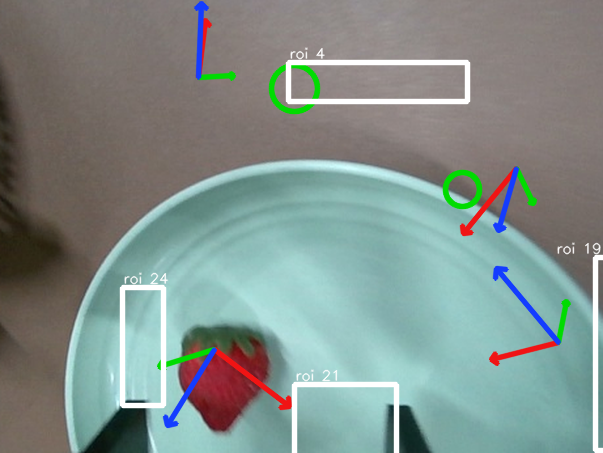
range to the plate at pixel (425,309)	167 mm
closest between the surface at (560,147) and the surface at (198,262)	The surface at (560,147)
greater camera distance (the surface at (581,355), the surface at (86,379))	The surface at (86,379)
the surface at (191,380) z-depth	177 mm
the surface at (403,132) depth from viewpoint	167 mm
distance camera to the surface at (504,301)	156 mm
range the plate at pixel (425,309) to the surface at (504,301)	25 mm
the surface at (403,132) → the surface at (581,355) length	86 mm
